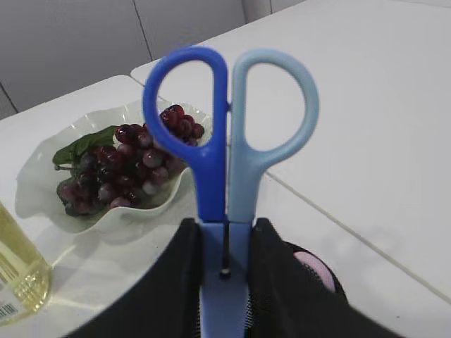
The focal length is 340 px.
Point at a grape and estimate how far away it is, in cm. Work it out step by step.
Position in the image: (152, 158)
Edges: (142, 158), (162, 158)
Span in the image = 162 - 142 = 20 px
Physical span ≈ 1.8 cm
Distance = focal length · physical span / span in the image = 340 · 1.8 / 20 = 30.6 cm
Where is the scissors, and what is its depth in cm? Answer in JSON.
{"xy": [226, 224], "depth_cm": 10.8}
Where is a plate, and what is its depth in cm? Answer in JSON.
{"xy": [38, 179], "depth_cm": 38.6}
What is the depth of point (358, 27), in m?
0.712
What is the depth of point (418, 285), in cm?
26.7
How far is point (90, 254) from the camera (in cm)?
34.4
